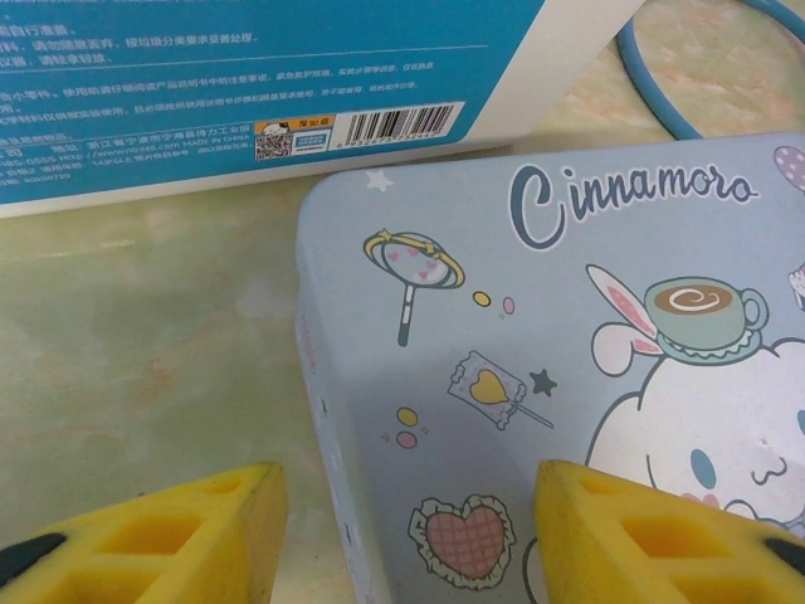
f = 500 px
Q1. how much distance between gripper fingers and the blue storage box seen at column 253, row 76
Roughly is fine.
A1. Around 4 inches.

